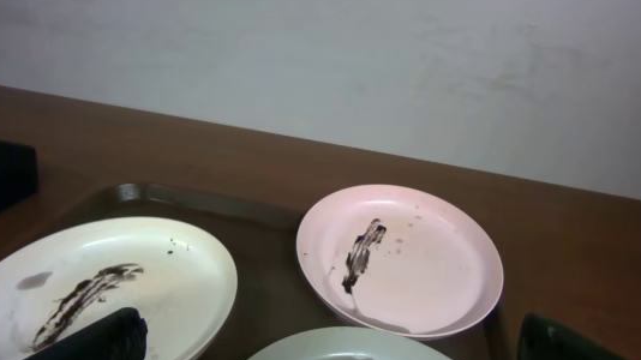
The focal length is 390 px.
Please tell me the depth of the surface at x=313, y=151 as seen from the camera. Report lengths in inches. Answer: about 24.1in
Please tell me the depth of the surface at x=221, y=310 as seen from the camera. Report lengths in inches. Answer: about 12.0in
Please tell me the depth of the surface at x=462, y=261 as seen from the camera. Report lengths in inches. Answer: about 14.5in
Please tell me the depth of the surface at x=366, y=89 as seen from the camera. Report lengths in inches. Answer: about 23.3in
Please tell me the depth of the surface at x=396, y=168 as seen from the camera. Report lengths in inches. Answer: about 23.2in
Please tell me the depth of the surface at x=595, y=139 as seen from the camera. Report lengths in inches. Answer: about 21.8in
